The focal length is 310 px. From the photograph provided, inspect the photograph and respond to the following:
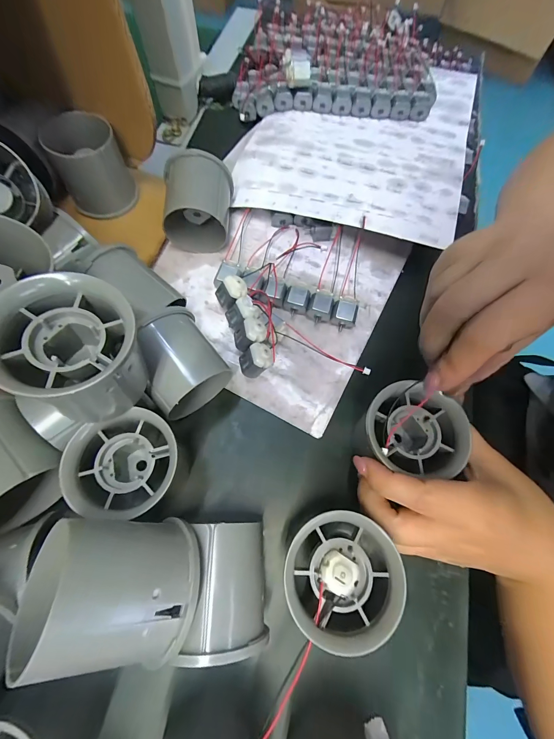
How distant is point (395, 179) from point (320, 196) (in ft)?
0.23

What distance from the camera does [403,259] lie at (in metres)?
0.28

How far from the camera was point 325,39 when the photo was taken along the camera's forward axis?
339mm

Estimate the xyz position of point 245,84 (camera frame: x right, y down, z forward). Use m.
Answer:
(-0.033, -0.303, 0.326)

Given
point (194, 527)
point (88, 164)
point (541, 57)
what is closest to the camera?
point (194, 527)

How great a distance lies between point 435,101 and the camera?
32.5 cm

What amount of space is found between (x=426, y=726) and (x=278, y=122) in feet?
1.54

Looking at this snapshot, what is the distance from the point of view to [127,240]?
28.9cm

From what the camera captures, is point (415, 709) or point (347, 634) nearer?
point (347, 634)

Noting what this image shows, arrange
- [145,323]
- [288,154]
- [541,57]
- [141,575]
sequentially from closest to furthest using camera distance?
[141,575] < [145,323] < [288,154] < [541,57]

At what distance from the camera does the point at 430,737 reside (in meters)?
0.16

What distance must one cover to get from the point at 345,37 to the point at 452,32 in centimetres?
184.2

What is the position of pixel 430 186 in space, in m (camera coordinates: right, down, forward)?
(0.136, -0.163, 0.273)

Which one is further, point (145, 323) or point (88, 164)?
point (88, 164)

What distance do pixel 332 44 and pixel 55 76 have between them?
0.949 feet

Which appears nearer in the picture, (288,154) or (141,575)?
(141,575)

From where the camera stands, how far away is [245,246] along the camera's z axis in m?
0.27

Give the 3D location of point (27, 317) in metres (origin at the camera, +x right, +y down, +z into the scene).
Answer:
(-0.106, -0.022, 0.130)

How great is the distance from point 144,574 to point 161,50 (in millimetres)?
400

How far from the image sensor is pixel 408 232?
0.826ft

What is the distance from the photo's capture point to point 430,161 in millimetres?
288

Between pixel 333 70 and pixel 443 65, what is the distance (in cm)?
14.8

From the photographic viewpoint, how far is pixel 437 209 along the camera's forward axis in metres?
0.26
